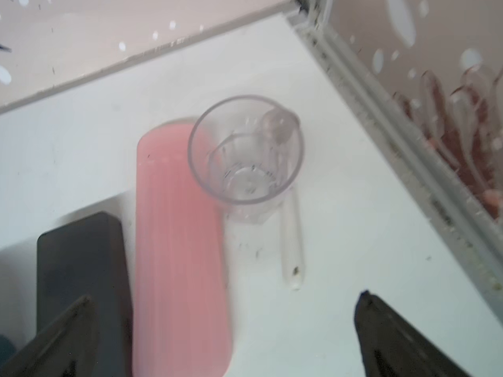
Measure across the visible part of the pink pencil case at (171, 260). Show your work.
Physical span ~ 8.2 cm
Edge pixels: (135, 260), (222, 260)
Span in the image = 222 - 135 = 87 px
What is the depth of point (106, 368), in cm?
19.8
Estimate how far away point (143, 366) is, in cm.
21.4
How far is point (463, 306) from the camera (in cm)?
21.0
